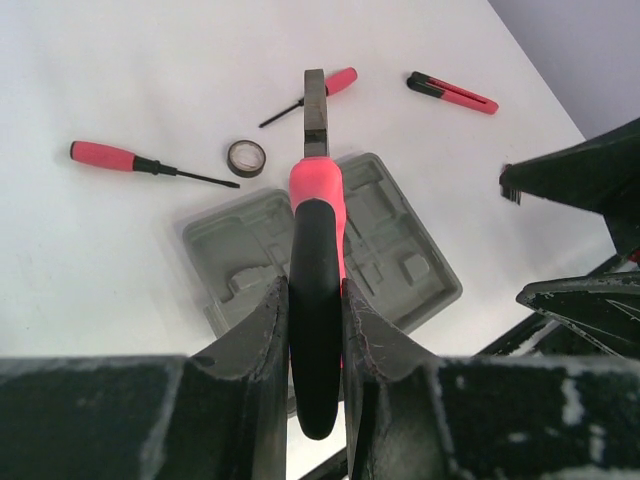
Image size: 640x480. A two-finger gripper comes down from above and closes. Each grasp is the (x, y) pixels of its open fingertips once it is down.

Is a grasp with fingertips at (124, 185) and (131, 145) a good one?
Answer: Yes

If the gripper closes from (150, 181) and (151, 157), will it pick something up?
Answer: Yes

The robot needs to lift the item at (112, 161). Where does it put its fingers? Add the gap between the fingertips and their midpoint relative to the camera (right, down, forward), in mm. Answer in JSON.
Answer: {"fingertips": [[125, 183], [134, 148]], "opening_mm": 41, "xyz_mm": [-195, -76, 392]}

